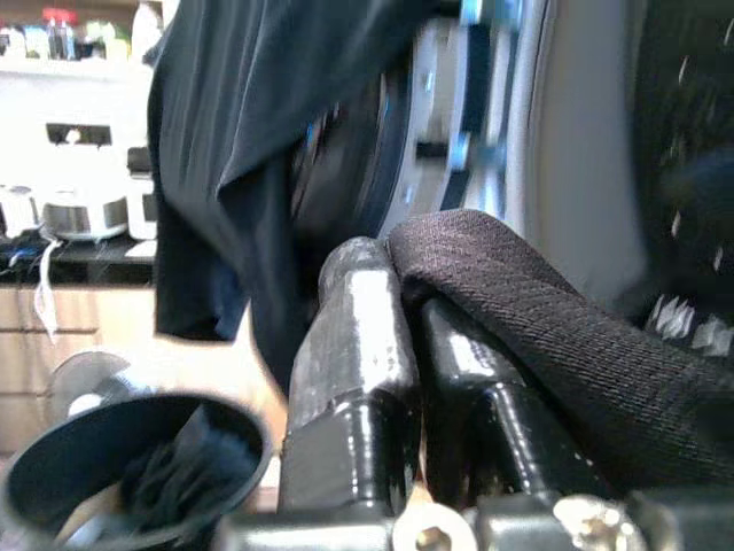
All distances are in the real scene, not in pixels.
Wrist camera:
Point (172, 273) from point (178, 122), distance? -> 0.205m
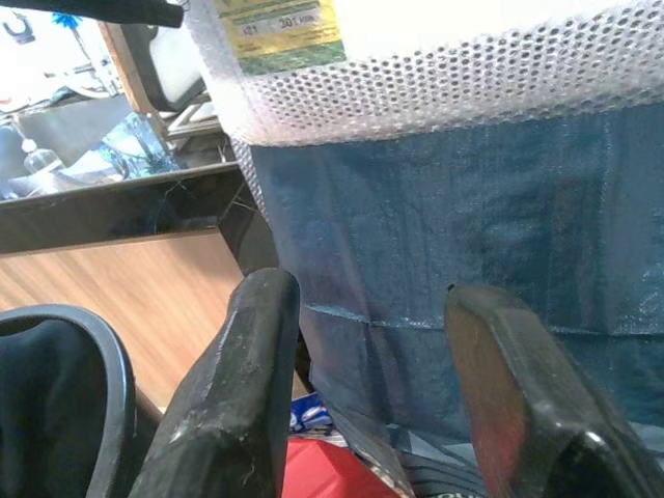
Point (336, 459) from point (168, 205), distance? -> 0.393m
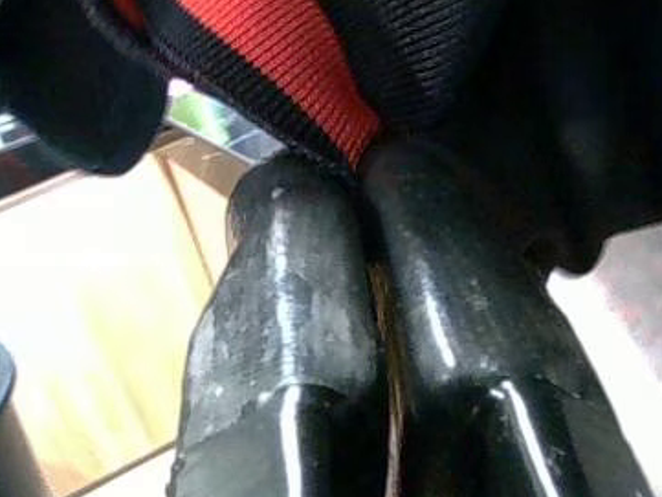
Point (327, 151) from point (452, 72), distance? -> 0.016m
